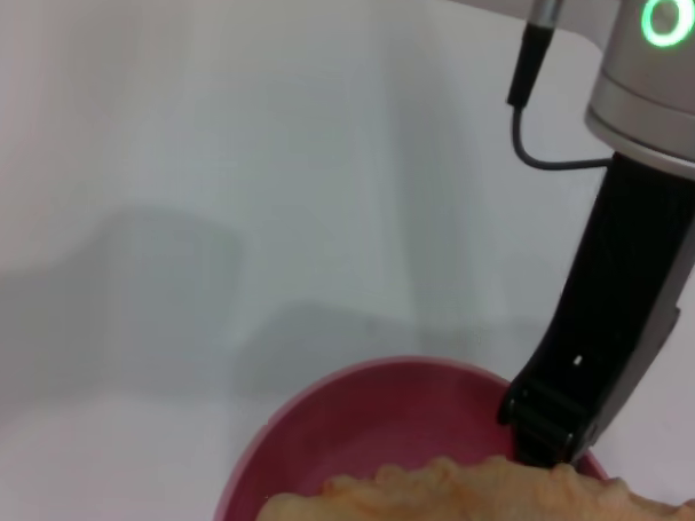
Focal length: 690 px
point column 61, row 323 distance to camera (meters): 0.353
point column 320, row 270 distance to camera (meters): 0.428
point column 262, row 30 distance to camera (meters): 0.547
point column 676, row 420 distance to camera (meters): 0.456
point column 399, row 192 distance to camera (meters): 0.493
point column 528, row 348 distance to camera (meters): 0.450
